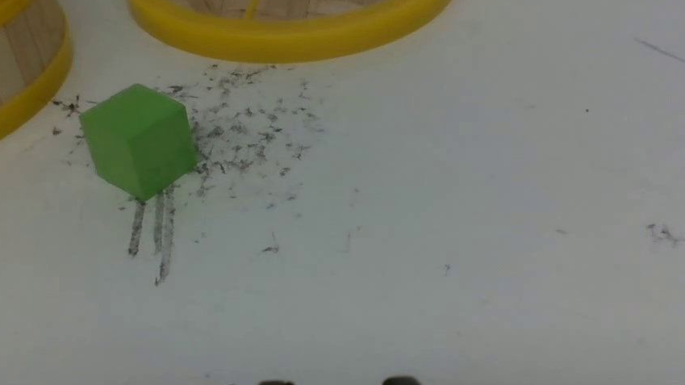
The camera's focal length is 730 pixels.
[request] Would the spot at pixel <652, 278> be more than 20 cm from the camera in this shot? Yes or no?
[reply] yes
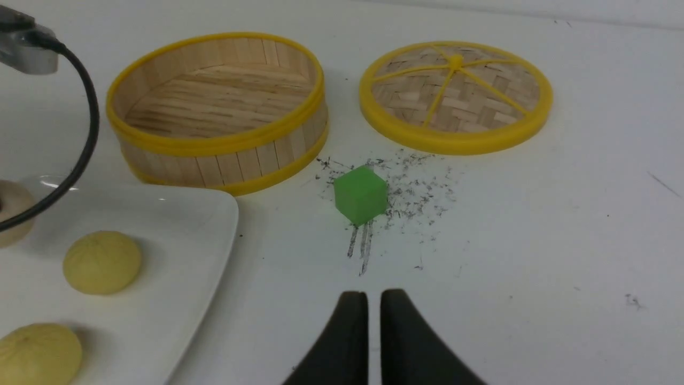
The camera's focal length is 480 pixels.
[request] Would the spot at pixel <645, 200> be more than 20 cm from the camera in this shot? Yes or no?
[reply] yes
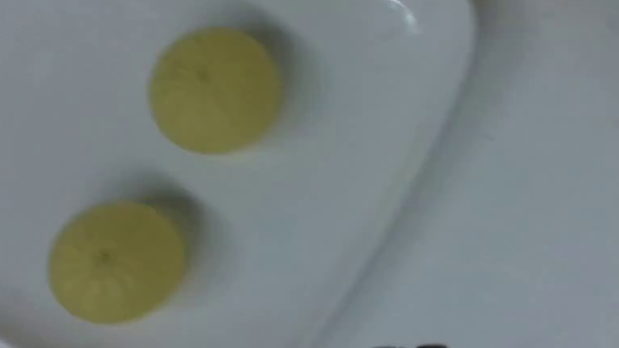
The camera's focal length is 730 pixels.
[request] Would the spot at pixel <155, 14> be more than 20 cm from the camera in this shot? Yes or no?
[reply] yes
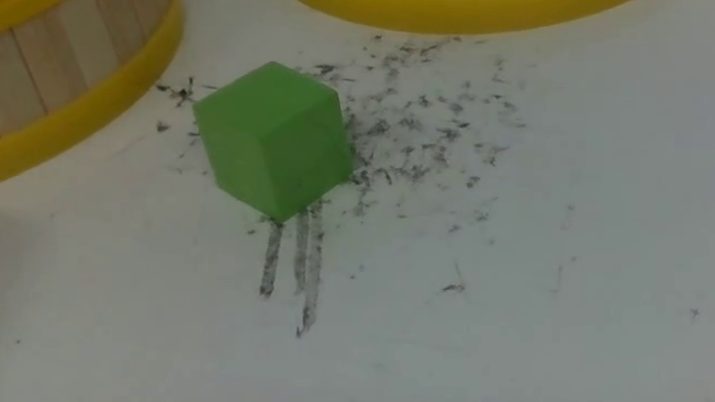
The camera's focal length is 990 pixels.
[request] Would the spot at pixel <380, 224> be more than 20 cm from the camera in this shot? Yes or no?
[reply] yes
